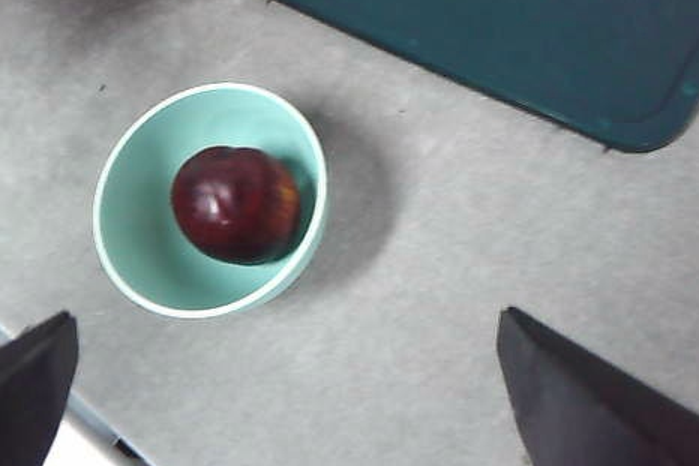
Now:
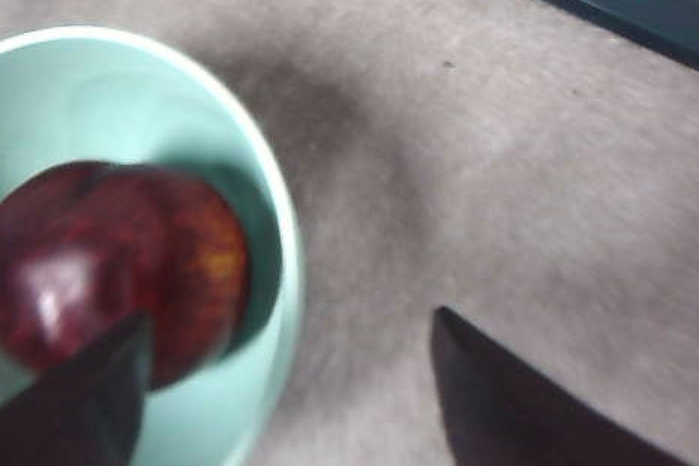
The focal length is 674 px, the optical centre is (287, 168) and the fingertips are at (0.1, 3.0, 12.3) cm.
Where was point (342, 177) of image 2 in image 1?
[348, 167]
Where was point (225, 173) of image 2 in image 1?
[287, 162]
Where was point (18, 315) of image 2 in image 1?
[197, 205]
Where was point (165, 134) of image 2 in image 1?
[257, 142]
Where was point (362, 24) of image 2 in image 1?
[358, 92]
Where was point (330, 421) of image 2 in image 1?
[340, 288]
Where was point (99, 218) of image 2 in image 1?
[235, 164]
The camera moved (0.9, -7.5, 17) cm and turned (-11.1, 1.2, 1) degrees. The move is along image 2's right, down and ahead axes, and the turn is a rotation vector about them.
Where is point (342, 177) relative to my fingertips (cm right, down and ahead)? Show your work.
Match in image 1: (348, 167)
Lens distortion: small
Without the rotation = (348, 167) rotated by (11.1, -1.2, -1) degrees = (334, 34)
Parallax in y = 34 - 177 = -143 px
Pixels from centre = 34 - 168 = -134 px
Depth = (focal length * move down - pixels from centre * move ahead) / parallax = (674 * (-7.5) - (-134) * 17) / (-143) = (-5055 - (-2278)) / (-143) = -2777 / (-143) = 19.4 cm
Right of the camera = (x - centre x) * depth / focal length = (342 - 287) * 19.4 / 674 = 1.6 cm
Down from the camera = (y - centre y) * depth / focal length = (177 - 168) * 19.4 / 674 = 0.3 cm
From the fingertips = (right, down, depth) - fingertips = (1.6, 0.3, 19.4) - (0.1, 3.0, 12.3) = (1.5, -2.7, 7.1) cm
Is that point where the fingertips would close? no
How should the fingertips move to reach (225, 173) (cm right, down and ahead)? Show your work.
Match in image 1: (287, 162)
Lens distortion: small
Without the rotation = (287, 162) rotated by (11.1, -1.2, -1) degrees = (271, 30)
Parallax in y = 30 - 173 = -143 px
Pixels from centre = 30 - 168 = -138 px
Depth = (focal length * move down - pixels from centre * move ahead) / parallax = (674 * (-7.5) - (-138) * 17) / (-143) = (-5055 - (-2346)) / (-143) = -2709 / (-143) = 18.9 cm
Right of the camera = (x - centre x) * depth / focal length = (225 - 287) * 18.9 / 674 = -1.7 cm
Down from the camera = (y - centre y) * depth / focal length = (173 - 168) * 18.9 / 674 = 0.1 cm
From the fingertips = (right, down, depth) - fingertips = (-1.7, 0.1, 18.9) - (0.1, 3.0, 12.3) = (-1.8, -2.9, 6.6) cm
Is that point where the fingertips would close? no
